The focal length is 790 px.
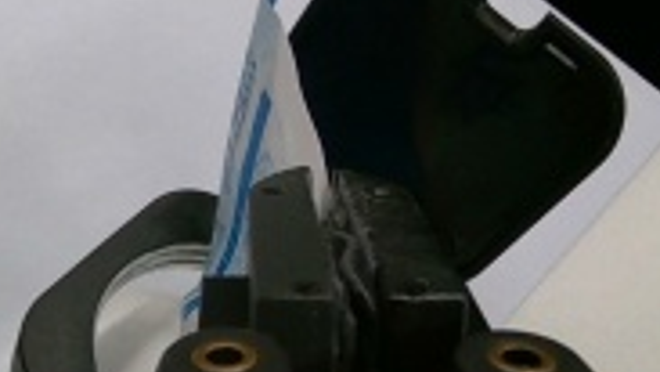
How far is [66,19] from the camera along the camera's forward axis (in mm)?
330

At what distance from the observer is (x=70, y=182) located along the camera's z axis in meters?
0.285

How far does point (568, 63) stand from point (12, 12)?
0.786 ft

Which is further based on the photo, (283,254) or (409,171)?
(409,171)

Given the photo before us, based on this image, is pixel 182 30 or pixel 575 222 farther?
pixel 575 222

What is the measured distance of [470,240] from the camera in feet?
0.633

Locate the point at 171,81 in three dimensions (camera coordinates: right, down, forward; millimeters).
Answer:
(-69, -45, 336)

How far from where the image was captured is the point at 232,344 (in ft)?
0.250

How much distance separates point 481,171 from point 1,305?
0.160 meters

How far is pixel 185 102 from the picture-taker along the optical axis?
1.092 feet

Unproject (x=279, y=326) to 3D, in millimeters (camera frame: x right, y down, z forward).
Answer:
(-5, 15, 81)

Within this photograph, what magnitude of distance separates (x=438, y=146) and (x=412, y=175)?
0.010m

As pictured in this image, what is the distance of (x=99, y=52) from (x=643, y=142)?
0.991ft

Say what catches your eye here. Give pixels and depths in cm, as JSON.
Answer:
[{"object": "single black hinged cap", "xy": [456, 92], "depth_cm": 18.2}]

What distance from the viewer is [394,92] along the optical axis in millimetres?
188

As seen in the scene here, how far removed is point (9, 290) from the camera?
25.0 cm

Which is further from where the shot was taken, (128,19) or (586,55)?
(128,19)

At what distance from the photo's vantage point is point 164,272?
0.193m
